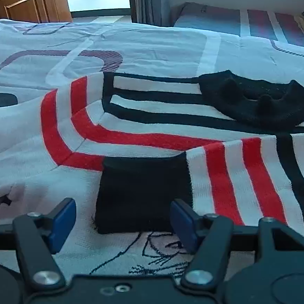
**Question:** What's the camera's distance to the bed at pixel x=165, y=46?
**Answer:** ~41.0 centimeters

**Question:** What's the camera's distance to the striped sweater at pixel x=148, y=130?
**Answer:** ~26.3 centimeters

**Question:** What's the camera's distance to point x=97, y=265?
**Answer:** ~16.6 centimeters

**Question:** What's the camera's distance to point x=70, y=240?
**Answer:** ~17.9 centimeters

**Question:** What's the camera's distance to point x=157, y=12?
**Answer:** ~161.2 centimeters

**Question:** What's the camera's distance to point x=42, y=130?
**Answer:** ~26.8 centimeters

